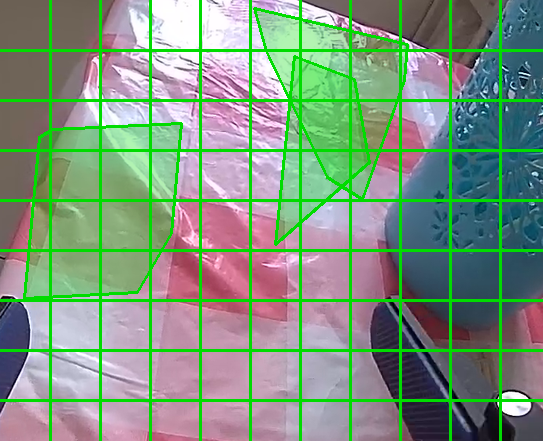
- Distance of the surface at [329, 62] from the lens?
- about 0.357 m
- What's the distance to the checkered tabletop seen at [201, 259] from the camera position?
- about 0.222 m
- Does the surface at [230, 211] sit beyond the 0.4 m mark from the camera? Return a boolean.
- false
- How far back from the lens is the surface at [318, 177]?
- about 0.282 m
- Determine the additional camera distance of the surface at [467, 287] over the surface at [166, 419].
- about 0.057 m
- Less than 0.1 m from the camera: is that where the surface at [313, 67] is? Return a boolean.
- false
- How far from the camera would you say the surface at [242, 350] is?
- about 0.204 m
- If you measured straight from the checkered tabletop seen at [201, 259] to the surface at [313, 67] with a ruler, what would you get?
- about 0.190 m
